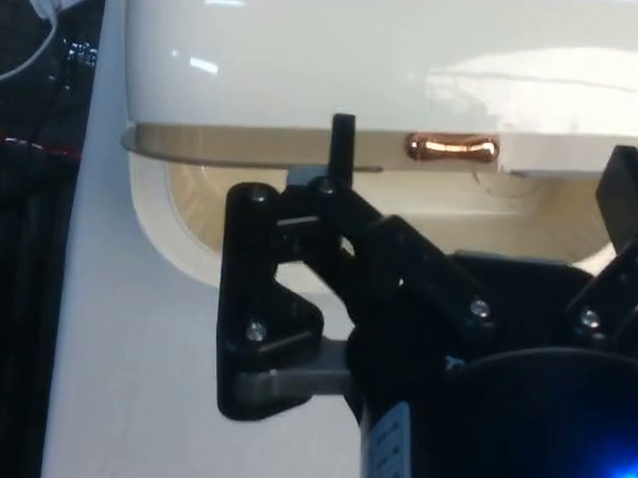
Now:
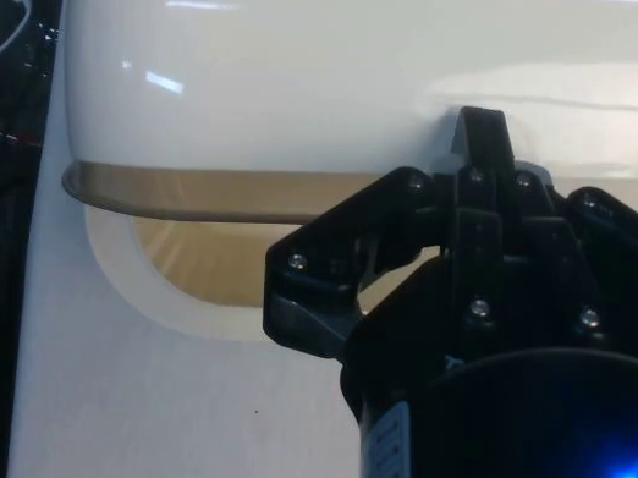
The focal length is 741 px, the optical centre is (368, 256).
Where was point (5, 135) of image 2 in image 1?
[30, 143]
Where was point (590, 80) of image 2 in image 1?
[535, 56]
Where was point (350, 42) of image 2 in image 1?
[348, 27]
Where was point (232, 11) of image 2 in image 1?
[258, 3]
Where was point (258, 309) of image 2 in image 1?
hidden
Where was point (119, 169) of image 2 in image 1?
[169, 127]
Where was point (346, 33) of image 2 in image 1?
[345, 21]
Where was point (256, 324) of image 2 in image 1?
hidden
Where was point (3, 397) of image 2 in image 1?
[26, 391]
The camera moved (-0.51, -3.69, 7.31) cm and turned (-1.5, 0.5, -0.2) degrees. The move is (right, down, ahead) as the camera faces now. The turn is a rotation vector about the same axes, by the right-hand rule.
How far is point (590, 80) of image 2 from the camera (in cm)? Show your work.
Match in image 1: (535, 56)
Lens distortion: small
Without the rotation = (535, 56) rotated by (1.5, -0.5, 0.2) degrees = (530, 36)
Parallax in x = 530 - 590 = -60 px
Pixels from centre = 530 - 368 = 162 px
Depth = (focal length * move right - pixels from centre * move ahead) / parallax = (741 * (-0.51) - 162 * 7.31) / (-60) = (-377.91 - 1184.22) / (-60) = -1562.13 / (-60) = 26.0 cm
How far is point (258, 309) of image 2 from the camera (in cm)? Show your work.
Match in image 1: hidden, so can't triangulate
Depth by eye: about 40.7 cm
